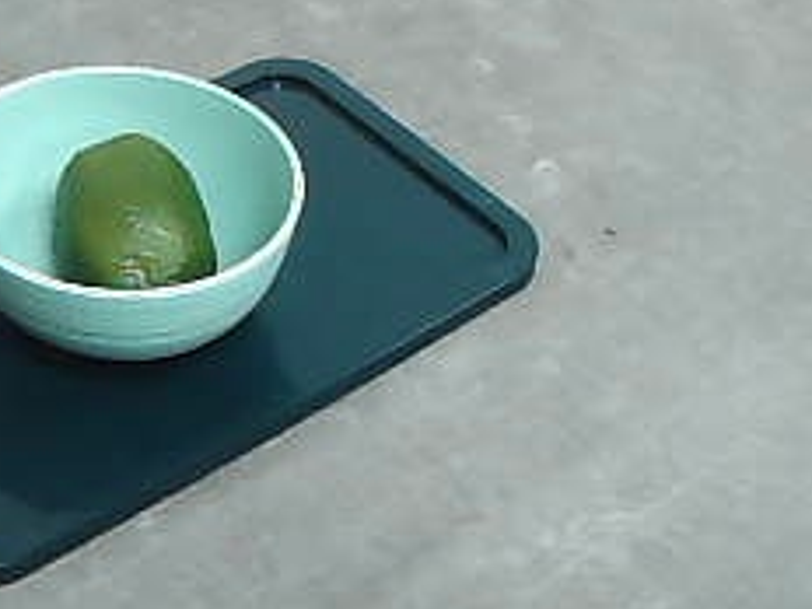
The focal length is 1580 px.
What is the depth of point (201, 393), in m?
0.55
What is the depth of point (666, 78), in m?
0.72
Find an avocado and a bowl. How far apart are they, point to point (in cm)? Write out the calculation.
Avocado: at (134, 218), depth ≈ 53.6 cm
Bowl: at (1, 155), depth ≈ 55.2 cm
Difference across the image ≈ 5.5 cm
Depth difference = 55.2 - 53.6 = 1.6 cm
Total distance = sqrt(difference across the image^2 + depth difference^2) = sqrt(5.5^2 + 1.6^2) = 5.7 cm
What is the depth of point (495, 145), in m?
0.67
